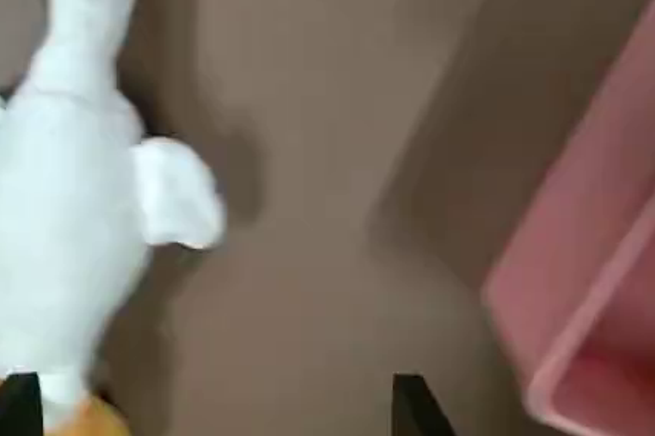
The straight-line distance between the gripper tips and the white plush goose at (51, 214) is 5.8 inches.
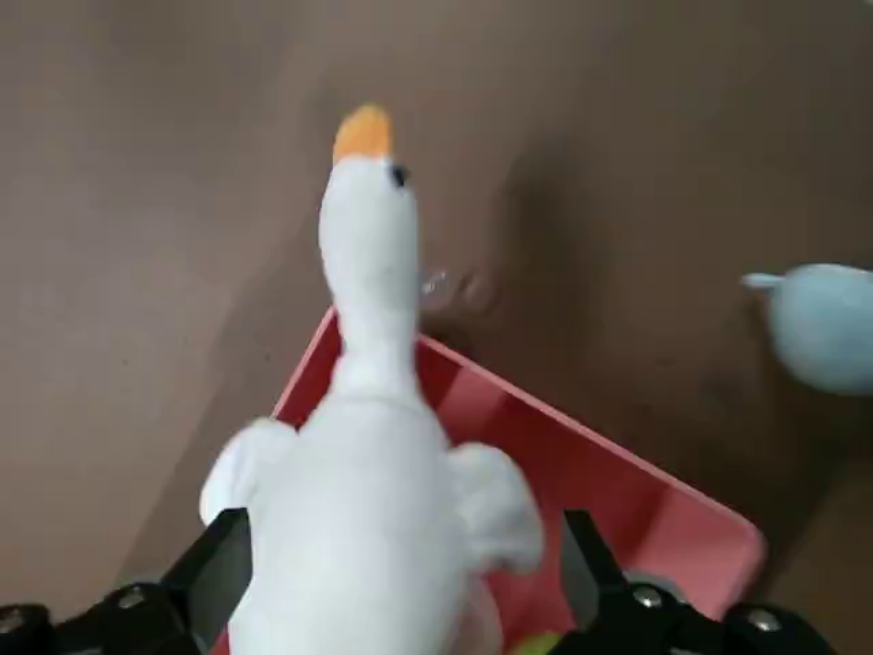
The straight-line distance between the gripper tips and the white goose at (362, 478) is 1.8 inches.
